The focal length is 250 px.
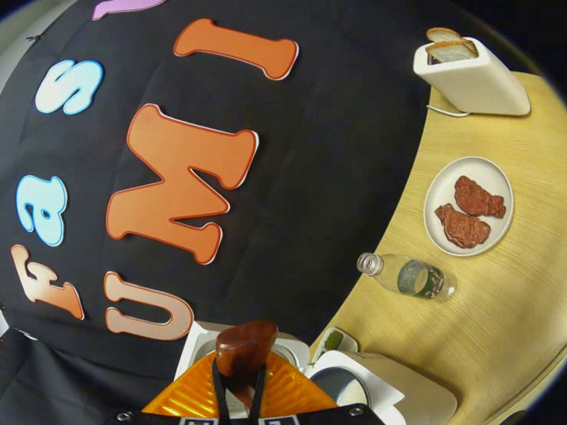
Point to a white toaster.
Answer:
[471,74]

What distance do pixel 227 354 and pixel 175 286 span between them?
582mm

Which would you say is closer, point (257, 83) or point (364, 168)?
point (257, 83)

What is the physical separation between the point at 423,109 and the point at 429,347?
66.9 cm

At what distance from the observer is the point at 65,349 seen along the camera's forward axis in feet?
1.853

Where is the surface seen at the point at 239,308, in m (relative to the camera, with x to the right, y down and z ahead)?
(-0.118, 0.311, 0.650)

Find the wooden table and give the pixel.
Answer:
(509,327)

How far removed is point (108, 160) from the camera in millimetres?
458

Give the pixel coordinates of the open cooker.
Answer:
[379, 397]

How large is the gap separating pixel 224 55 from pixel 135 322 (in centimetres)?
90.3

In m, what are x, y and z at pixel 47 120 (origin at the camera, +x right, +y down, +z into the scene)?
(-0.588, -0.313, 0.379)

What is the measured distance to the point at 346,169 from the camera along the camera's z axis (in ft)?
1.909

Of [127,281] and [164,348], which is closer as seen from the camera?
[127,281]

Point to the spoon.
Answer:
[245, 347]

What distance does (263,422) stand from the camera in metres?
0.053

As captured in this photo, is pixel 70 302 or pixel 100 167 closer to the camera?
pixel 100 167

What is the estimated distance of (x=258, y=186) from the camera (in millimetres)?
553

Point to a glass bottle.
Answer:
(410,275)

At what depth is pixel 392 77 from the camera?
0.540 metres

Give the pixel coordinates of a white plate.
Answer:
(498, 182)

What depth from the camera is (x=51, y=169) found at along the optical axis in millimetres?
424

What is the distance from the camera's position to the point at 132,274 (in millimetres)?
554

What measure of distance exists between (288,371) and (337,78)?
63.9 cm
